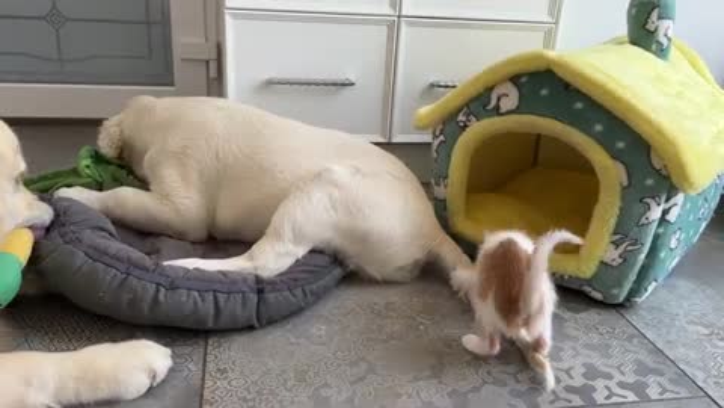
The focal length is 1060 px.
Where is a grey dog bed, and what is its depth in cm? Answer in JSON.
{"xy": [166, 289], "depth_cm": 182.4}
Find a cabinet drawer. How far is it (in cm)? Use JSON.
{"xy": [314, 68], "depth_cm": 246.8}
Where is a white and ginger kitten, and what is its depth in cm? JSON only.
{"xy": [513, 295], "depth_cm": 176.5}
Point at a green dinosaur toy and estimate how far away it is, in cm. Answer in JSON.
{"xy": [86, 174], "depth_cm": 222.3}
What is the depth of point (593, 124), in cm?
196.1
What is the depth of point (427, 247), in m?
2.059
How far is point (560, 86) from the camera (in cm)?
199.5
